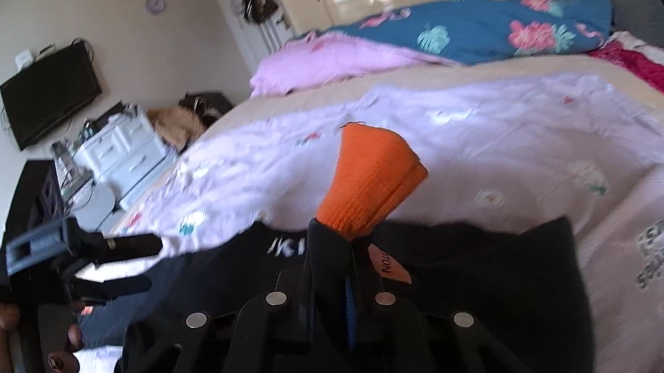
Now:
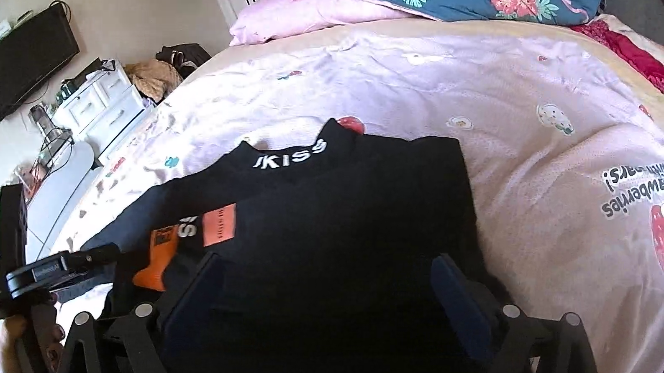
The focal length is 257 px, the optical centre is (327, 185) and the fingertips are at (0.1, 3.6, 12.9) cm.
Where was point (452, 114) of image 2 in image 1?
[481, 187]
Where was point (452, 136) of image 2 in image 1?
[483, 219]
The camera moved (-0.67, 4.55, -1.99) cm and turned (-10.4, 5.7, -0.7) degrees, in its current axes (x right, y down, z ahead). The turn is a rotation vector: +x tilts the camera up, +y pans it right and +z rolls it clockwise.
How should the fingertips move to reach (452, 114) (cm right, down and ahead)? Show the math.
Match in image 1: (481, 187)
Lens distortion: too large to triangulate
Estimated depth ~ 29.4 cm
Right of the camera ~ 16.0 cm
Down from the camera ~ -9.0 cm
From the fingertips = (right, down, depth) - fingertips = (16.0, -9.0, 29.4) - (0.1, 3.6, 12.9) = (15.9, -12.6, 16.5) cm
If I closed now, would that point be between the fingertips? no
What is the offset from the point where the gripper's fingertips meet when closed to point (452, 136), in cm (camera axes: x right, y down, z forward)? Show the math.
Match in image 1: (483, 219)
Lens distortion: too large to triangulate
Estimated depth ~ 26.7 cm
Right of the camera ~ 14.4 cm
Down from the camera ~ -5.6 cm
From the fingertips = (right, down, depth) - fingertips = (14.4, -5.6, 26.7) - (0.1, 3.6, 12.9) = (14.3, -9.2, 13.8) cm
If I closed now, would that point be between the fingertips? no
